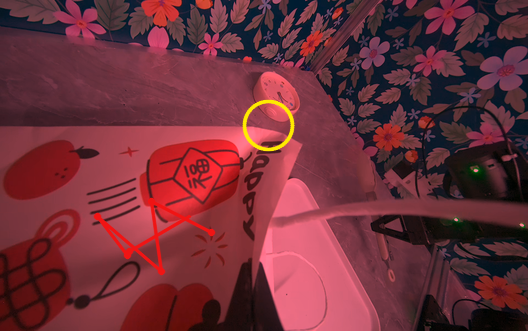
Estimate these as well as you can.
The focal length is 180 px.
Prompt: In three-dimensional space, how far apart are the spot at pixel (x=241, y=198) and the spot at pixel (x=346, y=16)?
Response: ~75.0 cm

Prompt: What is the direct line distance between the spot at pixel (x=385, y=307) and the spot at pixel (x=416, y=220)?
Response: ~20.1 cm

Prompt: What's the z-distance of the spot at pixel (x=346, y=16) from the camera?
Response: ~60.9 cm

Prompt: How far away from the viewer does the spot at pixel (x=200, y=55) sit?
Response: ~45.1 cm

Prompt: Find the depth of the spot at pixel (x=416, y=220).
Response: ~31.2 cm

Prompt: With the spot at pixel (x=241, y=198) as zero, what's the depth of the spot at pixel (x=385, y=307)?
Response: ~24.4 cm

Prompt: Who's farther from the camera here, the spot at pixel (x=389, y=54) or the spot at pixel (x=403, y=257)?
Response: the spot at pixel (x=389, y=54)

